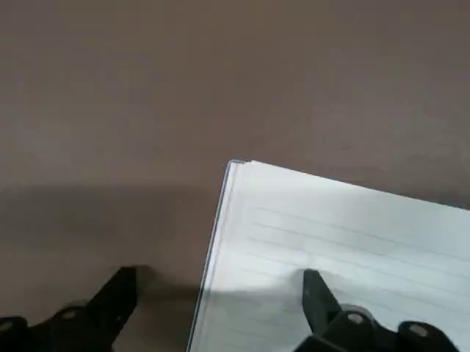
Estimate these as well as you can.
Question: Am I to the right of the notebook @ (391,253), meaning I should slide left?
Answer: no

